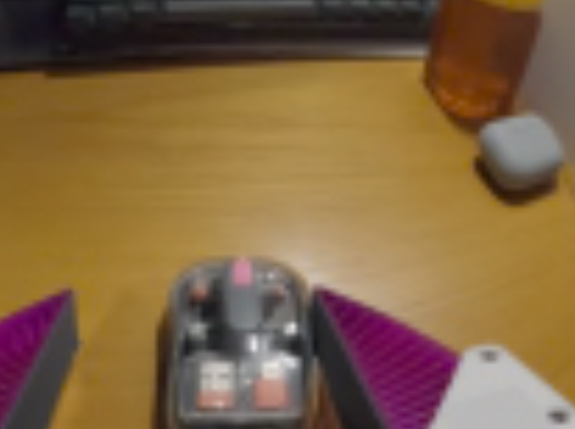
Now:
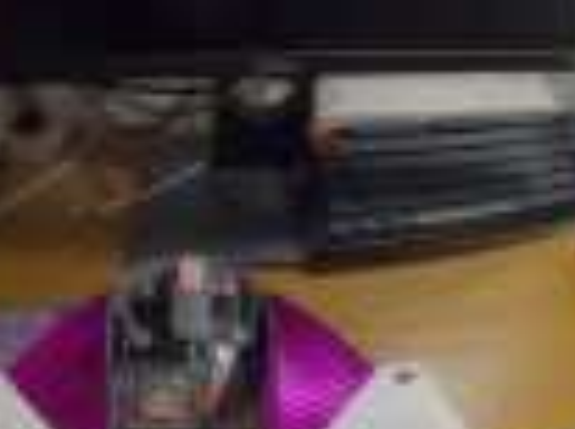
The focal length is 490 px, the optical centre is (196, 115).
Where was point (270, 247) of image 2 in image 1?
[21, 53]
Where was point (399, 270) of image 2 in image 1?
[161, 73]
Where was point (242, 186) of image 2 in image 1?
[19, 9]
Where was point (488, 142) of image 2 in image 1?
out of view
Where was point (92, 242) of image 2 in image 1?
out of view
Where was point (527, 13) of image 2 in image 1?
out of view
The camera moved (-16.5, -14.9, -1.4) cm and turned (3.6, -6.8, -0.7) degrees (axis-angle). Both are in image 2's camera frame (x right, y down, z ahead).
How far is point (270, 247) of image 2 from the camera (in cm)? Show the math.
In image 1: (21, 53)
Lens distortion: too large to triangulate
Depth ≈ 42.4 cm
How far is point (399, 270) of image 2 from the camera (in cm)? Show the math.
In image 1: (161, 73)
Lens distortion: too large to triangulate
Depth ≈ 40.0 cm
